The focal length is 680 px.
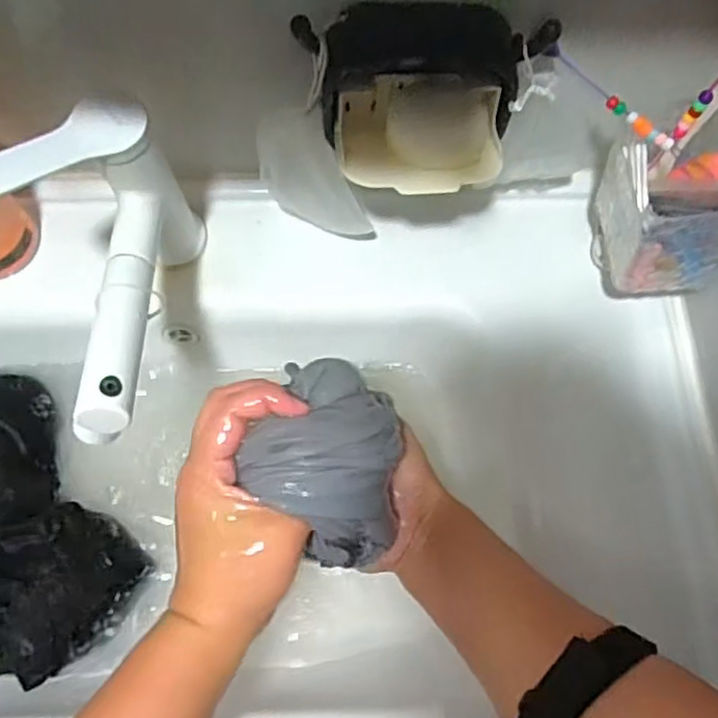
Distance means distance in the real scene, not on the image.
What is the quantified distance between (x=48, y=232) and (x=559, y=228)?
0.441 metres

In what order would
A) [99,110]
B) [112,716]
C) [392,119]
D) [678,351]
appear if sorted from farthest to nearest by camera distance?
1. [678,351]
2. [392,119]
3. [99,110]
4. [112,716]

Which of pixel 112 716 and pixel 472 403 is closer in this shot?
pixel 112 716

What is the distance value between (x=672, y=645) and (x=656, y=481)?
4.31 inches

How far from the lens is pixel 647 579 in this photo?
47.3 cm

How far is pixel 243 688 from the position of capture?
1.693 feet

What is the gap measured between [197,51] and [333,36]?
0.152m

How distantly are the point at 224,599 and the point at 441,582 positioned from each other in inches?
5.02

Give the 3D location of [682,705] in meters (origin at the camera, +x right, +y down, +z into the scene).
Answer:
(0.139, 0.148, 0.295)

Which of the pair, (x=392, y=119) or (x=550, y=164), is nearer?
(x=392, y=119)

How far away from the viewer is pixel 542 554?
49.8cm

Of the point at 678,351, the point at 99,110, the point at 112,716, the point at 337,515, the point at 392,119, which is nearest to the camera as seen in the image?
the point at 112,716

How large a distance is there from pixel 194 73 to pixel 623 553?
0.487 metres

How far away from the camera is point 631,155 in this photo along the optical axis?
0.474m

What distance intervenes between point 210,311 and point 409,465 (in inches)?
9.39

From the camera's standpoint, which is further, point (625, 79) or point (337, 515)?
point (625, 79)

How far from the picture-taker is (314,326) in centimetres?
58.8

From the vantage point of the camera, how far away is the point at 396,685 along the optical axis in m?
0.513

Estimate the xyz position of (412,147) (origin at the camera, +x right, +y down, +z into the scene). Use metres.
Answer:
(0.036, -0.141, 0.450)

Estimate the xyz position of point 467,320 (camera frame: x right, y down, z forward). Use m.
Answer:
(0.090, -0.032, 0.564)

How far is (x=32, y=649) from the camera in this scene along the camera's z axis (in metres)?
0.501

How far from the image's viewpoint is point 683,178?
0.466 metres

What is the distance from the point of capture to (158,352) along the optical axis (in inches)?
23.07
